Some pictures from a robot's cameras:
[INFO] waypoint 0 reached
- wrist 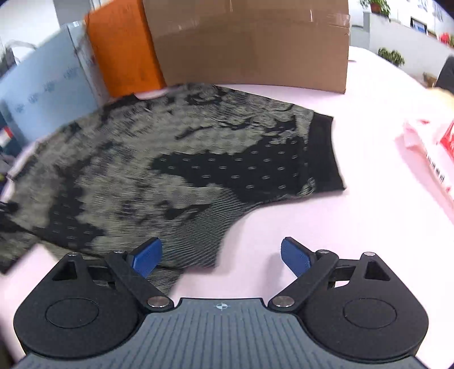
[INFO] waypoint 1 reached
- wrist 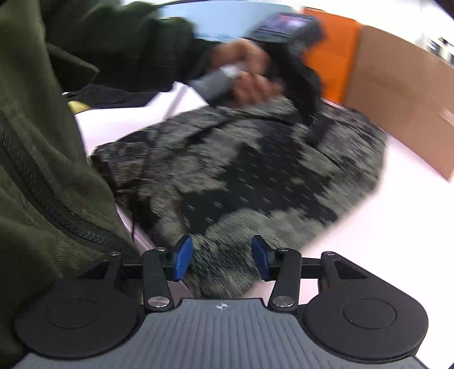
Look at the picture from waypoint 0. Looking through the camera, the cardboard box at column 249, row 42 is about 33.7cm away.
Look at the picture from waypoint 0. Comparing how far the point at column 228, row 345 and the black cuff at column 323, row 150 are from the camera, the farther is the black cuff at column 323, row 150.
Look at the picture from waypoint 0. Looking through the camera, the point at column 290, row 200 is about 18.9cm away.
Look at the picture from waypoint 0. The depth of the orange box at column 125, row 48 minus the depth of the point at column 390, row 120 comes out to 15.9cm.
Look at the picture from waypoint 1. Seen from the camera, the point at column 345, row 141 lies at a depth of 36.0cm.
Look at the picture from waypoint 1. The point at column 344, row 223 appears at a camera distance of 22.1cm.
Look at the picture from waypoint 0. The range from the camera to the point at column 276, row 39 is 31.2cm.
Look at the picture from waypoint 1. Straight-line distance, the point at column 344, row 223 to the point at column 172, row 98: 45.8cm.
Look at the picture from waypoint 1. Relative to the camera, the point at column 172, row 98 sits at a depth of 48.7cm.
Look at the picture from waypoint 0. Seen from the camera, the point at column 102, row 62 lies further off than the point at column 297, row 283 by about 38.6cm.
